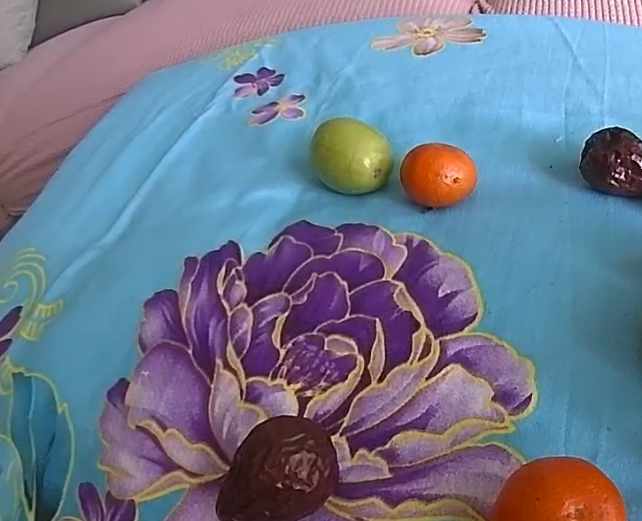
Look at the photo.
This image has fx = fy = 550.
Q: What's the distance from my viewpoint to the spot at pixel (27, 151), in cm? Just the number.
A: 72.9
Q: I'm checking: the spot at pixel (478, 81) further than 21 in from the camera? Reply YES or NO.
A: NO.
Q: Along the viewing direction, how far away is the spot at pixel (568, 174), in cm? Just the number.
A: 24.9
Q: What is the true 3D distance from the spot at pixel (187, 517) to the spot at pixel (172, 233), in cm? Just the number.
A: 16.2
